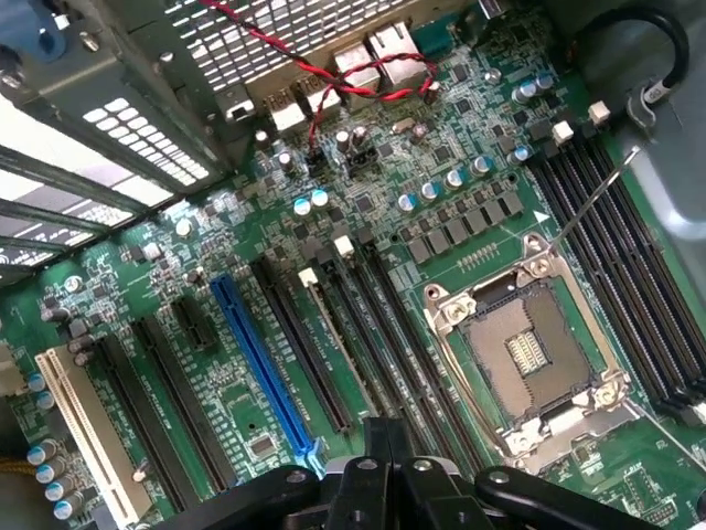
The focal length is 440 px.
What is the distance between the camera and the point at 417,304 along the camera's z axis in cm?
21.3

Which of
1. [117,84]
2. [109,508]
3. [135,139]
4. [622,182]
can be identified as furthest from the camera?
[622,182]

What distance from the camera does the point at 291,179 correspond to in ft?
0.700

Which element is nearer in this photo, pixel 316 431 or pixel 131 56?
pixel 131 56

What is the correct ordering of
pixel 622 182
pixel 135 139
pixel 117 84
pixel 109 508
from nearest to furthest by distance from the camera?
pixel 117 84 < pixel 135 139 < pixel 109 508 < pixel 622 182

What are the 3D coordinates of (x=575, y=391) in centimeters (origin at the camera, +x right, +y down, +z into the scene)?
(10.9, 6.0, 21.1)

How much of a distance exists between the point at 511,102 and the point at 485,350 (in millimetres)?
125

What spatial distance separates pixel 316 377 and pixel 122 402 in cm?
8.9

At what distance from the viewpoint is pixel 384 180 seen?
21.5cm

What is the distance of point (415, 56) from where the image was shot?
7.23 inches

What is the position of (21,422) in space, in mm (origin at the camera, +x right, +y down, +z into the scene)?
(-156, 72, 203)

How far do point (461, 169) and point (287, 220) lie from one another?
9.0 centimetres

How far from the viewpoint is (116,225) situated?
20.4 cm

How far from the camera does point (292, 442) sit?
19.9 centimetres

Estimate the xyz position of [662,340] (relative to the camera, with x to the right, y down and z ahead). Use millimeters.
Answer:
(156, 35, 216)

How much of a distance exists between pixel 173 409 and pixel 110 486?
0.040m

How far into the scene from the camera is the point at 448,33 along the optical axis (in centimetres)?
21.0

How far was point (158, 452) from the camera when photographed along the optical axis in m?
0.199

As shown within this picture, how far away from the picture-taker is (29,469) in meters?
0.200

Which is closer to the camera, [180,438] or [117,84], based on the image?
[117,84]

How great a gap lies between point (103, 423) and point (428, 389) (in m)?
0.153

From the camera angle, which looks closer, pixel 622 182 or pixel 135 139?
pixel 135 139

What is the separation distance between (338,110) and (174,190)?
0.281 ft
